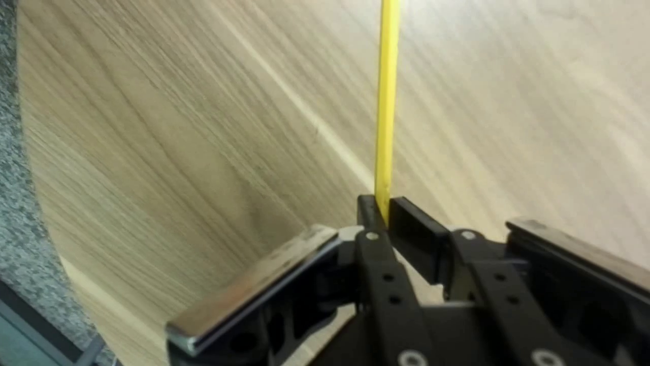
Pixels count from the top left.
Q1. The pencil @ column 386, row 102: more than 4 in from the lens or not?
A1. yes

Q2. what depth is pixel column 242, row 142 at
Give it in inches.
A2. ~11.9 in

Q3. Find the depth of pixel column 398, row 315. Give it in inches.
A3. ~3.3 in

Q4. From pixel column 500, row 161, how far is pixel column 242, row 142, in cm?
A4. ~21.2 cm

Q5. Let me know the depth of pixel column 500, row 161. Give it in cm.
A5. ~30.5 cm

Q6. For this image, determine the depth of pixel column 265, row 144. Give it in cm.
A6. ~30.2 cm

